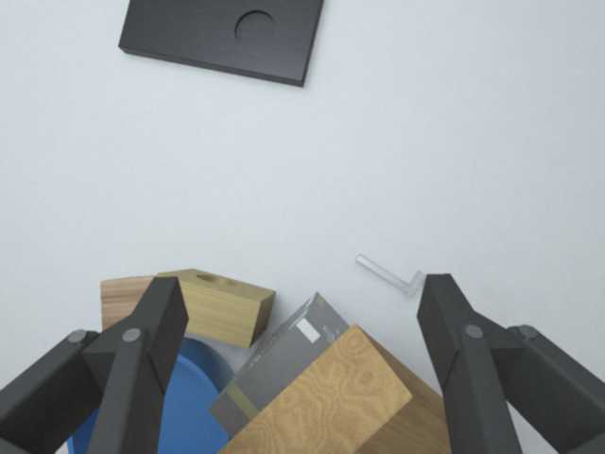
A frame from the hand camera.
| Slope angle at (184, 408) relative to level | 0° |
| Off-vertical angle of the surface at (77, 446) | 2° |
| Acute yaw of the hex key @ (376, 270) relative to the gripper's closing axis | 33° |
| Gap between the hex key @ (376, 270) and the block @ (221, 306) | 2.3 in |
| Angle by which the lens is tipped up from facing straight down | 6° |
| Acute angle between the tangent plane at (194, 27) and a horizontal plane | 0° |
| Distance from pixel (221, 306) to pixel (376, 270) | 4.1 in |
